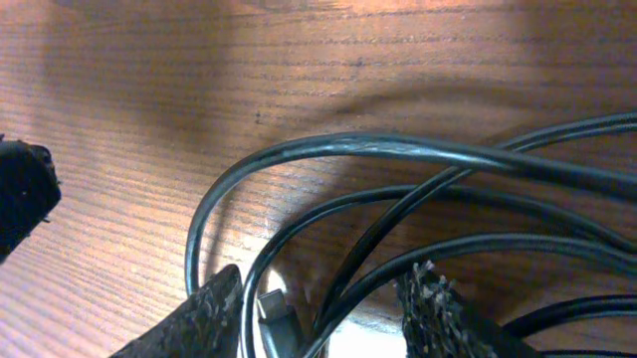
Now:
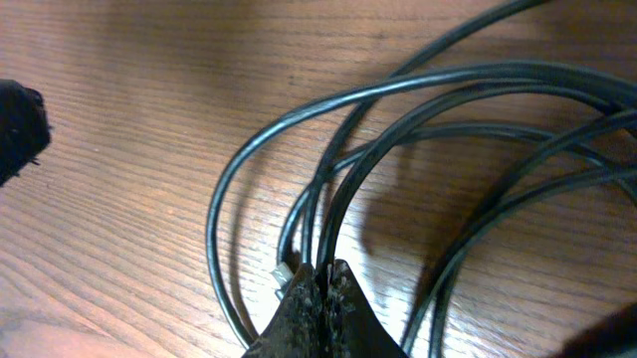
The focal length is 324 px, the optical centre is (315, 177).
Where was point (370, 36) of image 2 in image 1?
[346, 64]
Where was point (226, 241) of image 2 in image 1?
hidden
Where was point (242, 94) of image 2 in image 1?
[204, 136]
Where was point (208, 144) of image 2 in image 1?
[170, 194]
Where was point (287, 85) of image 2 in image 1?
[253, 124]
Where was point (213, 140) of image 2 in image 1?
[175, 189]
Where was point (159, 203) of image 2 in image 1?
[121, 260]
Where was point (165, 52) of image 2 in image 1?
[118, 88]
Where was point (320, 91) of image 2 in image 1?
[292, 131]
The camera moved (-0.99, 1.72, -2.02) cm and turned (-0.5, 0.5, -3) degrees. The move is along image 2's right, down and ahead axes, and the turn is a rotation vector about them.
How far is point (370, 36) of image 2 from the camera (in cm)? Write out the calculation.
Match in image 1: (346, 64)
Lens distortion: small
Corrected for the turn = (346, 64) rotated by (0.5, -0.5, 3) degrees = (349, 63)
Disparity in y = 63 - 36 = 27 px
Pixels from centre = 63 - 177 = -114 px
Depth = (focal length × move down - pixels from centre × move ahead) / disparity = (324 × 1.72 - (-114) × (-2.02)) / 27 = (557.28 - 230.28) / 27 = 327 / 27 = 12.1 cm
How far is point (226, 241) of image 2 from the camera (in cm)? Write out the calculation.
Match in image 1: hidden, so can't triangulate
Estimated depth ≈ 14.4 cm
